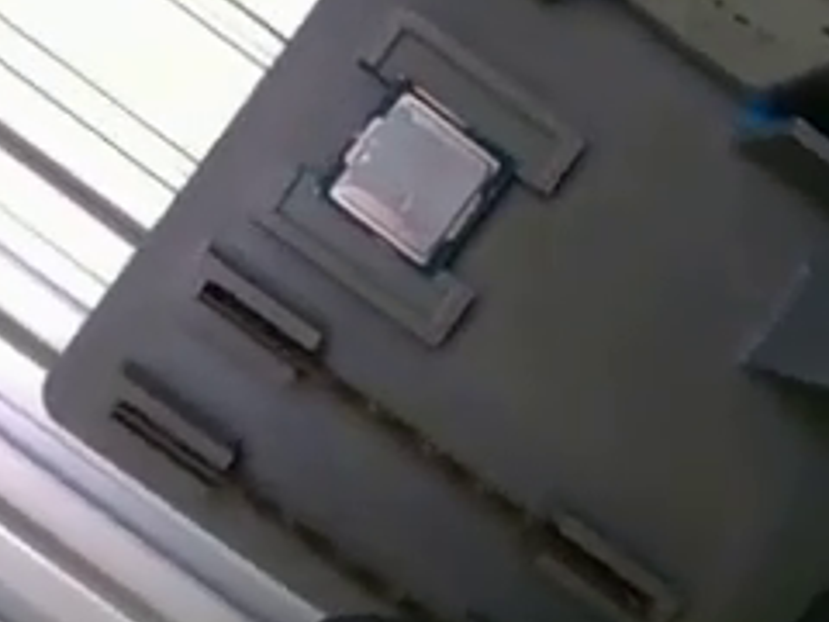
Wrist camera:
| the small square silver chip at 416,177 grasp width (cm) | 3.5 |
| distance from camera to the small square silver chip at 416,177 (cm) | 33.7 |
